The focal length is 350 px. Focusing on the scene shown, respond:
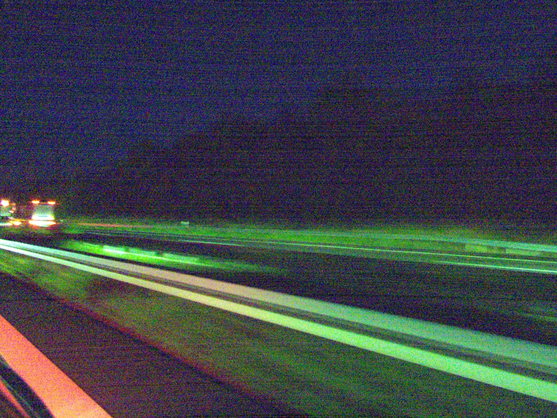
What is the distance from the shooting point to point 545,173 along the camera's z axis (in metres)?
21.1

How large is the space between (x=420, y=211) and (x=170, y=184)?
34713mm

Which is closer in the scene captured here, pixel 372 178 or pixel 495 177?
pixel 495 177

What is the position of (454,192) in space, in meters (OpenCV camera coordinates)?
(12.61, -1.12, 24.43)

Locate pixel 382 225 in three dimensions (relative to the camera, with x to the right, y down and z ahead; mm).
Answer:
(8188, 1302, 27242)

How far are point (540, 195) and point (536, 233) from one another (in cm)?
223

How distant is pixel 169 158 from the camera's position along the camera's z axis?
5943 centimetres

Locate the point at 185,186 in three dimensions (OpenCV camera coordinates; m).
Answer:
(-12.44, -2.99, 46.87)

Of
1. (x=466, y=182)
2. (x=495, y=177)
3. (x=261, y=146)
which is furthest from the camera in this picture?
(x=261, y=146)

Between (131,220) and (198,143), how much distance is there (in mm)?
16681

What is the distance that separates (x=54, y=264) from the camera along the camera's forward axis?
1063cm

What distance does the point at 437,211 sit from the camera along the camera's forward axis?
993 inches

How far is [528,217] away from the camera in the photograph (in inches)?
837

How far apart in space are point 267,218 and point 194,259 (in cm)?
2420

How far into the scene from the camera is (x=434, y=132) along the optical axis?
25.2 meters

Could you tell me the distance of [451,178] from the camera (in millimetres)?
27180

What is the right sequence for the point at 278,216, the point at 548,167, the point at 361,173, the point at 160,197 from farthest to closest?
the point at 160,197, the point at 278,216, the point at 361,173, the point at 548,167

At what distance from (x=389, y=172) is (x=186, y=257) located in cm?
1856

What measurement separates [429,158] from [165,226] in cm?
3461

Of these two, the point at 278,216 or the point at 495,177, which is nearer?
the point at 495,177

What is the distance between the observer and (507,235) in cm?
2135

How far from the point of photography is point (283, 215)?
35.2 m

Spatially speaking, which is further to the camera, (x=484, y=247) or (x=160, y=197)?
(x=160, y=197)
